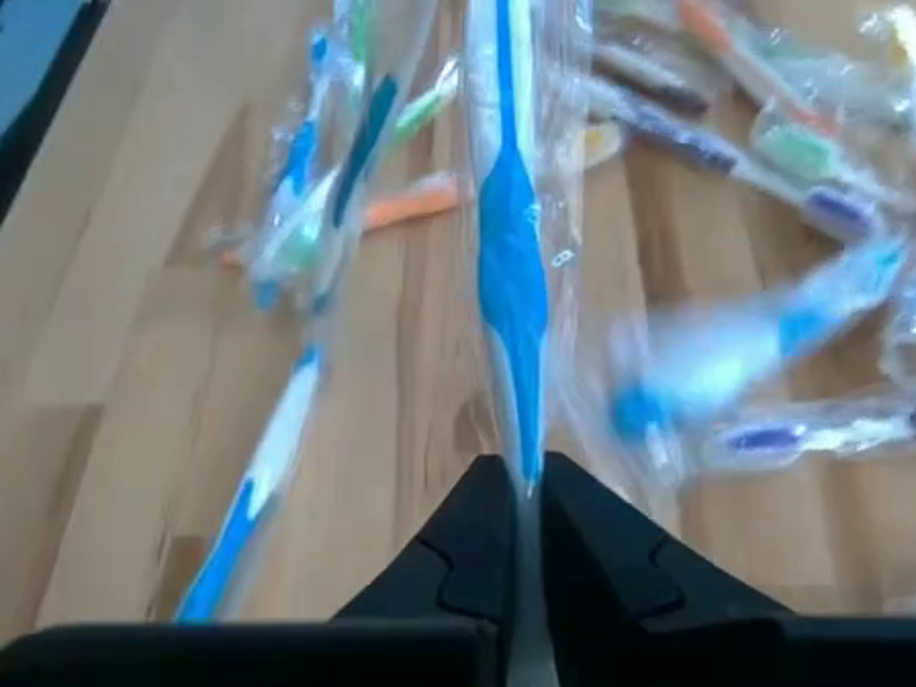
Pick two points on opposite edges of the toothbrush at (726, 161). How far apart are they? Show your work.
Actual size ~ 13.7 cm
Edges: (588, 97), (879, 233)
Apparent size = sqrt((879 - 588)**2 + (233 - 97)**2) = 321 px
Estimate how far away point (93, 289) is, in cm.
29.9
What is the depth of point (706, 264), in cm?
25.5
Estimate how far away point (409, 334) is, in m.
0.260
